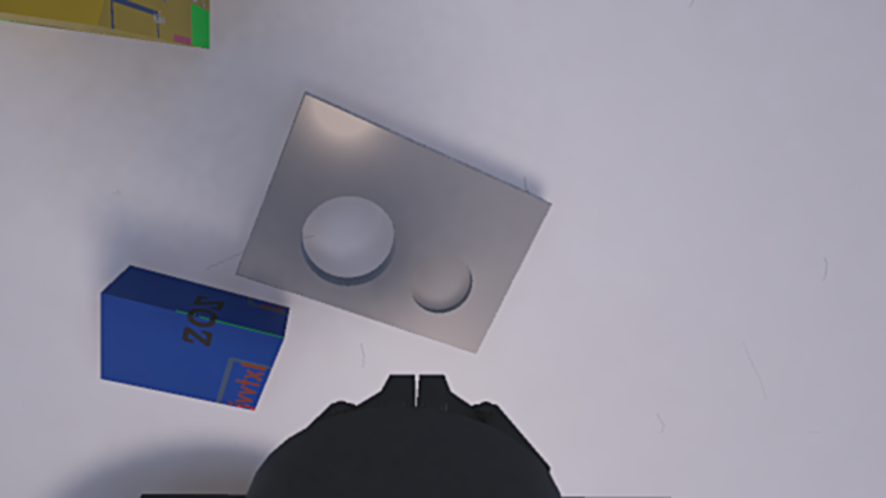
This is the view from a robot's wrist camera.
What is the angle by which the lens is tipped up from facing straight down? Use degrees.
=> ~21 degrees
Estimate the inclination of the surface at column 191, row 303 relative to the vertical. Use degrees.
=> ~0 degrees
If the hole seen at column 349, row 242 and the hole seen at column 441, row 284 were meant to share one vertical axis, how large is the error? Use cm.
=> ~3.7 cm
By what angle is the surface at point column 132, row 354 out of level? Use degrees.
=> ~28 degrees
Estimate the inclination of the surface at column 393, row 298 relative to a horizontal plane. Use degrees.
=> ~0 degrees
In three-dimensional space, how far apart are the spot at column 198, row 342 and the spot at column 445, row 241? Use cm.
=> ~8.9 cm
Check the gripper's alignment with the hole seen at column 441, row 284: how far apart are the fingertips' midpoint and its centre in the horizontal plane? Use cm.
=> ~2.6 cm
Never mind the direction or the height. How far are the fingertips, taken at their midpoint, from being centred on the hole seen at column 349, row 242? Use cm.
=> ~4.4 cm
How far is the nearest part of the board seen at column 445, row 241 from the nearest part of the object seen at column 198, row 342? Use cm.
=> ~0.9 cm
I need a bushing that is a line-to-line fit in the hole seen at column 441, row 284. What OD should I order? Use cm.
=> ~2.3 cm
